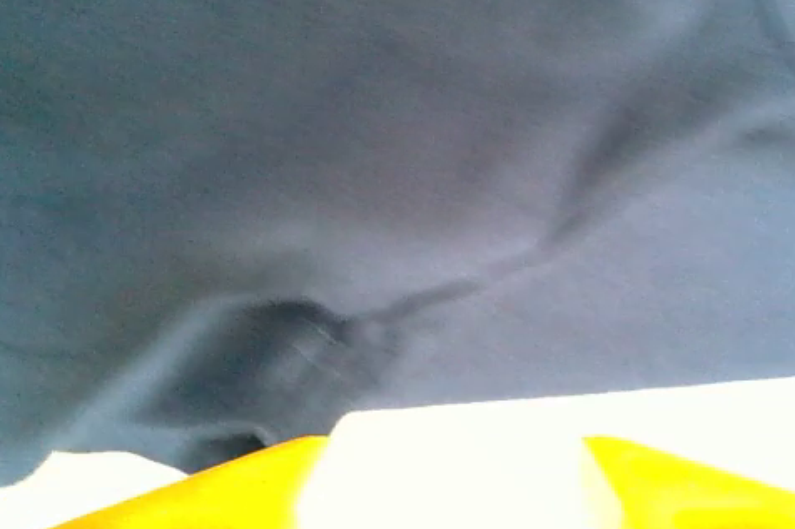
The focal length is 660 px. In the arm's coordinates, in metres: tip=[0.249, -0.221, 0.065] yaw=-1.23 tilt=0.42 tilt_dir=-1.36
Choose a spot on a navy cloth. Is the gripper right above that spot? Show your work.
Navy cloth: at (428, 72)
Spot straight below the gripper: (355, 290)
Offset right in the image ≈ 0.016 m
Offset up in the image ≈ 0.043 m
Image right, in the arm's axes = (cos(yaw), sin(yaw)) = (cos(-1.23), sin(-1.23)) = (0.334, -0.942)
Image up, in the arm's axes = (-sin(yaw), cos(yaw)) = (0.942, 0.334)
Move = offset right × image right + offset up × image up = 0.016 × (0.334, -0.942) + 0.043 × (0.942, 0.334) = (0.046, -0.001) m
Goal = tip + move = (0.249, -0.221) + (0.046, -0.001) = (0.295, -0.222) m
Length of the move = √(0.046² + (-0.001)²) = 0.046 m
Lined up (within 0.02 m)? 0.046 ≥ 0.02, so no
